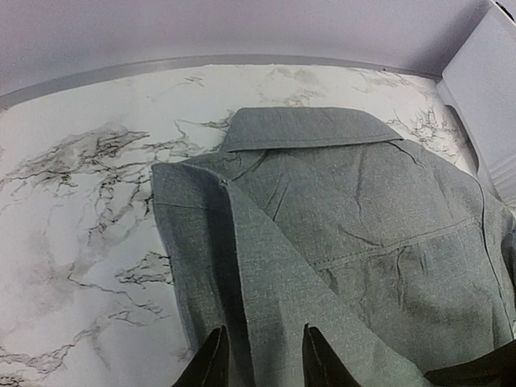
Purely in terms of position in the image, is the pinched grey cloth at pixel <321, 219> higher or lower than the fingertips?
The pinched grey cloth at pixel <321, 219> is higher in the image.

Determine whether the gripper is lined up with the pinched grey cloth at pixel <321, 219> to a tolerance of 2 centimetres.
No.

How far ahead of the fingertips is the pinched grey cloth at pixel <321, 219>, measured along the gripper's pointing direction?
About 90 millimetres along the axis.

